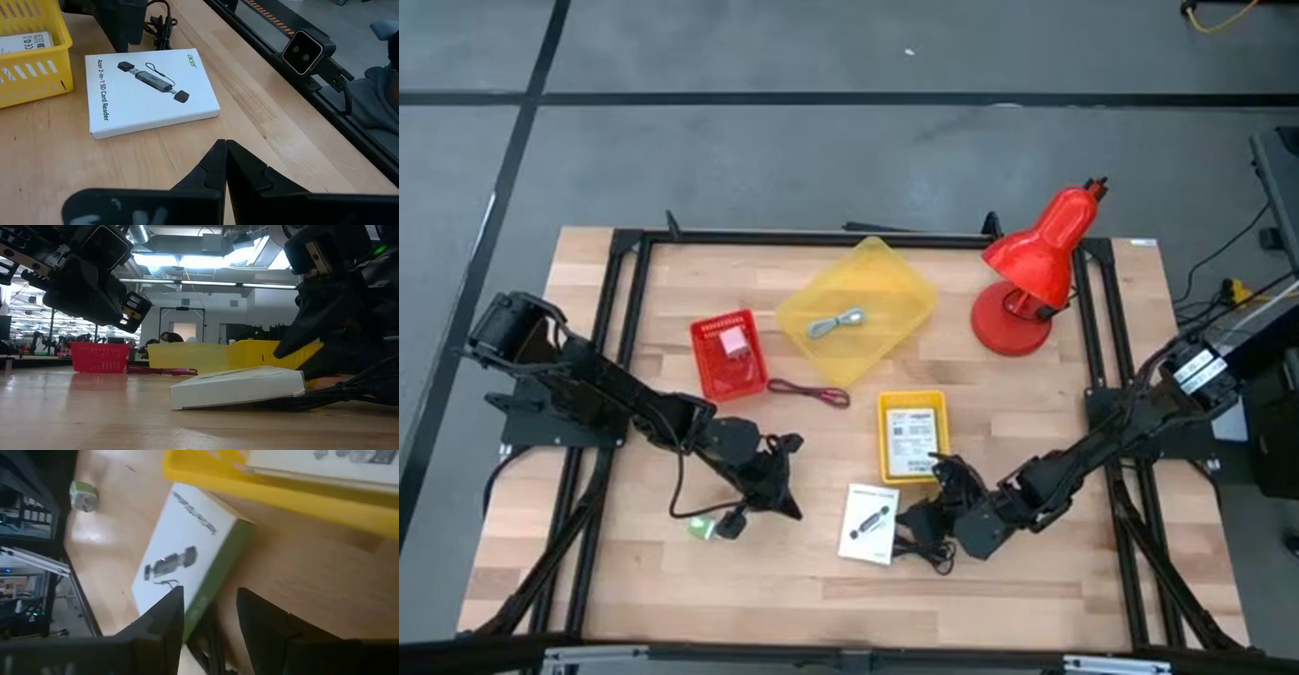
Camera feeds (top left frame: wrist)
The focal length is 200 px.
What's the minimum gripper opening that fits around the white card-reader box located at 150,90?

11.5 centimetres

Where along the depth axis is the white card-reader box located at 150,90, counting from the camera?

19.2 centimetres

